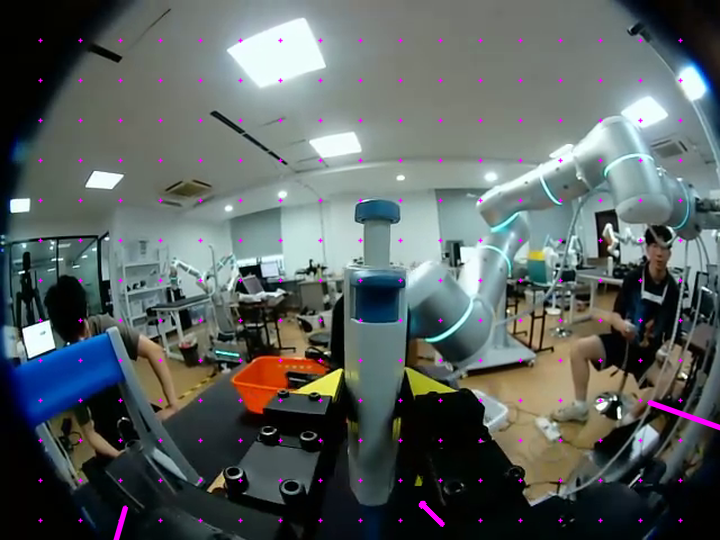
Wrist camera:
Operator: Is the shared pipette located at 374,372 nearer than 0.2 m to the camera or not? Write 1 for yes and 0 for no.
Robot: 1
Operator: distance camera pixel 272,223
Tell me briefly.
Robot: Maybe 5.48 m.
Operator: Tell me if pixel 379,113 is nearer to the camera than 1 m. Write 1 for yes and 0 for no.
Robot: 0
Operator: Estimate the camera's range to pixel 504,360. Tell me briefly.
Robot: The depth is 1.84 m.
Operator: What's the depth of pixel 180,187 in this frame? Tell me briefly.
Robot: I'd say 2.77 m.
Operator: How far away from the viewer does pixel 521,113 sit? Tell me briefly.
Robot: The camera is 1.83 m from pixel 521,113.
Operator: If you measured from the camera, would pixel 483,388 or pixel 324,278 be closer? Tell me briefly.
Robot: Pixel 483,388 is closer to the camera.
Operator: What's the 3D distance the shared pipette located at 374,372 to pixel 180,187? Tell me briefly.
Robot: Roughly 4.43 m in a straight line.
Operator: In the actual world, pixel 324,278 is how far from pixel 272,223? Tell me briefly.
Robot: 2.47 m or so.
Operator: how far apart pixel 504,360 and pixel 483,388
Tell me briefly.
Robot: Roughly 0.41 m in a straight line.
